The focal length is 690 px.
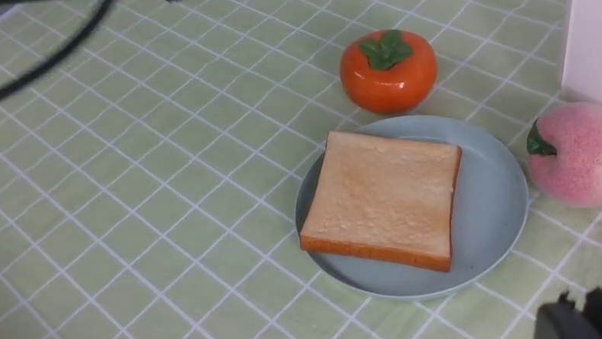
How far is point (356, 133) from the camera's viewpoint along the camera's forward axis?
1.989 ft

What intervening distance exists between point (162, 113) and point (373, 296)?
0.34 meters

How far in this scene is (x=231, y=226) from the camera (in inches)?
24.10

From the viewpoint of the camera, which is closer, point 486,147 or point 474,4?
point 486,147

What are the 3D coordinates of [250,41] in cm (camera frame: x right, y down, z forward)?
(-5.7, -14.6, 79.6)

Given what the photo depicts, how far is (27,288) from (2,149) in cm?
21.2

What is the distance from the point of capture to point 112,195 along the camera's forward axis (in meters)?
0.68

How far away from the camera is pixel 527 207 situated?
0.53 metres

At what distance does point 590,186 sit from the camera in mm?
505

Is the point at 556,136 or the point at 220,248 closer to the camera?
the point at 556,136

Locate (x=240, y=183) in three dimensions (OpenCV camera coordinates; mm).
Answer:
(-57, 13, 646)

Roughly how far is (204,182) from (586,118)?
13.31 inches

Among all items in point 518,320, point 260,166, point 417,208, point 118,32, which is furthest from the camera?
point 118,32

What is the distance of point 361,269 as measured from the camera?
54.4 centimetres

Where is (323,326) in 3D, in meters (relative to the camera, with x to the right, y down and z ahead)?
(0.017, 0.119, 0.523)

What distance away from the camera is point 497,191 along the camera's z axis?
561 mm

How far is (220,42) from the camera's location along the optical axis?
2.651ft

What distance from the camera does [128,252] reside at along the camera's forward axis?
2.036ft

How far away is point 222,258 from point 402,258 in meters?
0.16

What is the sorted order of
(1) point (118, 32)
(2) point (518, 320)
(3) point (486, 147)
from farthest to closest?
(1) point (118, 32) → (3) point (486, 147) → (2) point (518, 320)

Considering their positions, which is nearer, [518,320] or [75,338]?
[518,320]

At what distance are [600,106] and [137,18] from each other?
1.872ft

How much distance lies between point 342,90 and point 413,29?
0.366 ft
